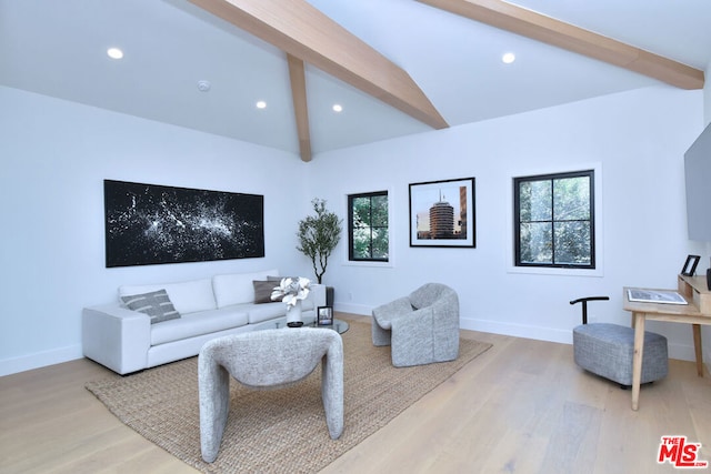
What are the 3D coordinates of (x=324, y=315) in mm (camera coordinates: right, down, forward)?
(-309, 798, 3654)

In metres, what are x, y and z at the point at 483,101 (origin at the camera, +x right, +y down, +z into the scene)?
(1.51, -1.59, 4.24)

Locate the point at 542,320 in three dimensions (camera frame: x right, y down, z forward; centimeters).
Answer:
(219, 97, 423)

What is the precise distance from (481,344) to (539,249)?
135 centimetres

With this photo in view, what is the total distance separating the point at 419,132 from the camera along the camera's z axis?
5156 mm

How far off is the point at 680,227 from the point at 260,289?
15.1 ft

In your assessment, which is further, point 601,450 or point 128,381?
point 128,381

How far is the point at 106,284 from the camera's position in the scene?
159 inches

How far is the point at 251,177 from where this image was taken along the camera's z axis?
18.2 feet

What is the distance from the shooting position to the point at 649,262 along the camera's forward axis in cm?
363

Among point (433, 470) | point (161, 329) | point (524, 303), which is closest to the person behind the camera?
point (433, 470)

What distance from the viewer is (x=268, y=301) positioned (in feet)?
15.4

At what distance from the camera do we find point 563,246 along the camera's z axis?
13.7 ft

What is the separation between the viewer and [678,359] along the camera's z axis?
3.52m

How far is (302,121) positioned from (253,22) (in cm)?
254

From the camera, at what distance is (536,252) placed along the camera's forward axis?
4.36m

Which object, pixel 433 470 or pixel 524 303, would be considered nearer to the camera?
pixel 433 470

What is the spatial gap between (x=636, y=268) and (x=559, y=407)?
6.57 feet

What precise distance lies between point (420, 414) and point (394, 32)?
11.0 feet

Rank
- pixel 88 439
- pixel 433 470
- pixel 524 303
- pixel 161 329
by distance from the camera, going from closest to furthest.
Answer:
pixel 433 470, pixel 88 439, pixel 161 329, pixel 524 303

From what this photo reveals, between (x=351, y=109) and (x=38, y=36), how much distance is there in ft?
10.5

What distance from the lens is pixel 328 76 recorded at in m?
4.29

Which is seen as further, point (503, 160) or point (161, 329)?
point (503, 160)
